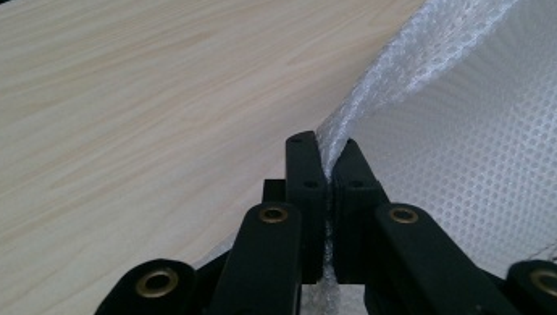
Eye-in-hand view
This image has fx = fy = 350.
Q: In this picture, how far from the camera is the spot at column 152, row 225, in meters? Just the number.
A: 0.214
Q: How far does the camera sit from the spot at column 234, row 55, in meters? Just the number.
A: 0.263
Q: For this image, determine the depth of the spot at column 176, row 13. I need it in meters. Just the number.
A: 0.282
